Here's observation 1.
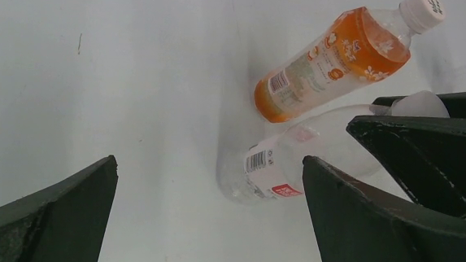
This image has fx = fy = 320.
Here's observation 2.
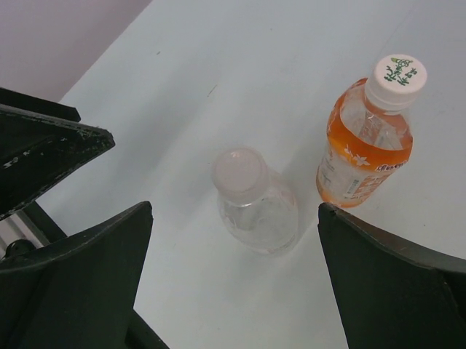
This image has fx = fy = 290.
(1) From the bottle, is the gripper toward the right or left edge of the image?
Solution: left
